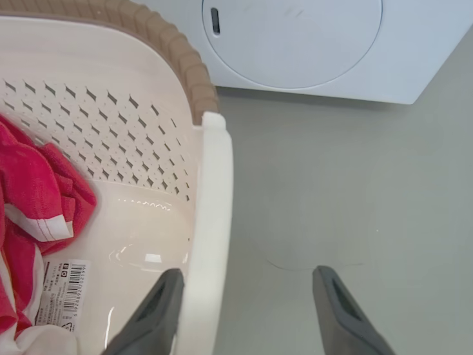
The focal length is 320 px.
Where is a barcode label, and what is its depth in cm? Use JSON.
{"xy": [62, 290], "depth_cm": 22.4}
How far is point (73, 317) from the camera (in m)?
0.220
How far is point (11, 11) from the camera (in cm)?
13.4
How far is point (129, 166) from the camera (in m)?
0.222
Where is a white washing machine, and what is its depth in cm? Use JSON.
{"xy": [294, 35], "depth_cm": 18.8}
